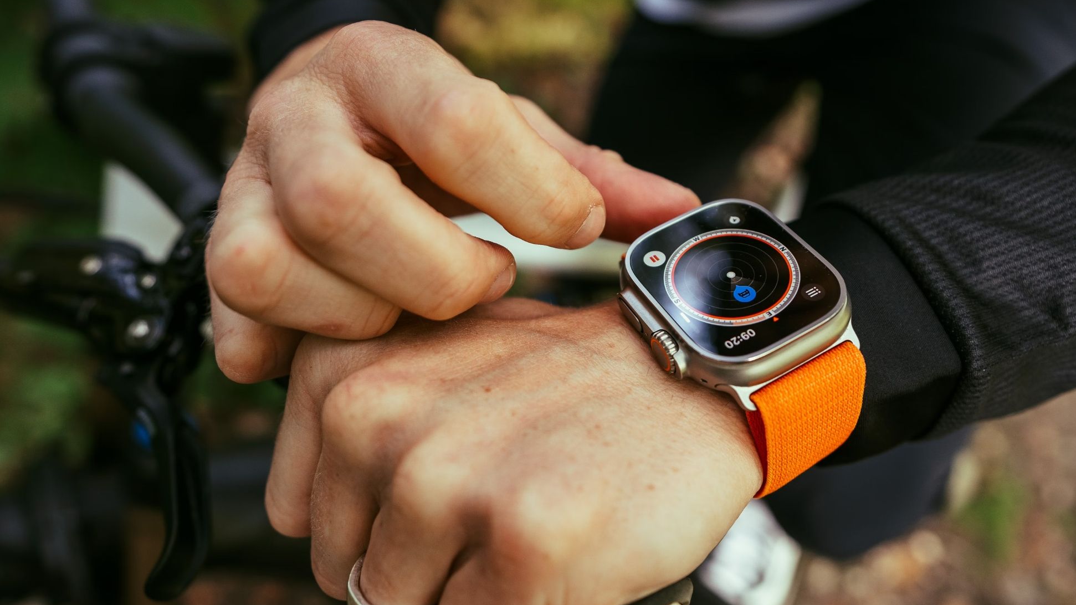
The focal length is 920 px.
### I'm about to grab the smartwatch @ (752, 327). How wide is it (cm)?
4.7

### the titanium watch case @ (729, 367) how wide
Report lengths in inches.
1.8

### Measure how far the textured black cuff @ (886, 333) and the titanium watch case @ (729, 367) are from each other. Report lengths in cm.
5.1

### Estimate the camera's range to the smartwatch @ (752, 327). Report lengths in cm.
22.6

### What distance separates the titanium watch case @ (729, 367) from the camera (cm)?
21.5

